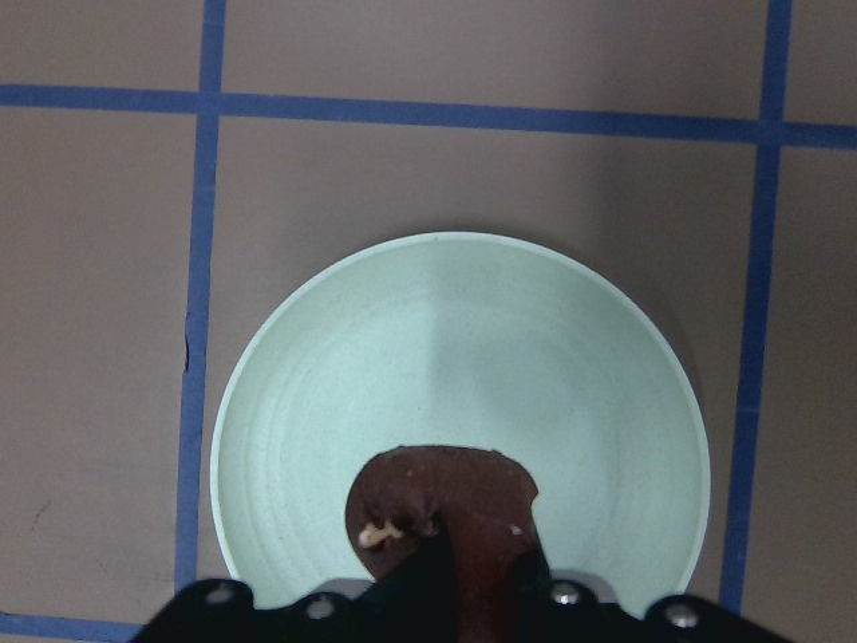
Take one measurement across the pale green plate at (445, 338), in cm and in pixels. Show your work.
Actual size ≈ 19.1 cm
Edge pixels: (218, 416), (702, 425)
Size in pixels = √((702 - 218)² + (425 - 416)²) = 484 px
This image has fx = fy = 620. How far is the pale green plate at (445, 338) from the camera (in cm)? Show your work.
Distance = focal length · actual size / size in pixels = 620 · 19.1 / 484 = 24.5 cm
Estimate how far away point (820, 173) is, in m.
0.260
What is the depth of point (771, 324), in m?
0.264
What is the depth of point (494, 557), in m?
0.128
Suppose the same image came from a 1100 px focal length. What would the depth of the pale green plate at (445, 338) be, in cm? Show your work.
Distance = focal length · actual size / size in pixels = 1100 · 19.1 / 484 = 43.4 cm
